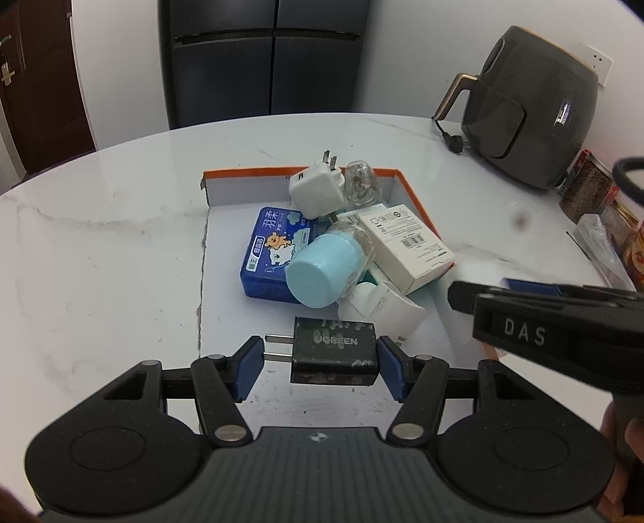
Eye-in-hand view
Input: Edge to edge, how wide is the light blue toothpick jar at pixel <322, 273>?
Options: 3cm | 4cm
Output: 4cm
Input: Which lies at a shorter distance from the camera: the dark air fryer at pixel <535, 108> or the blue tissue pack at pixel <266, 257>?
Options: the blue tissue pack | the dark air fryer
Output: the blue tissue pack
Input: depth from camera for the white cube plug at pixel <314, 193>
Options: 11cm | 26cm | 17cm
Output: 26cm
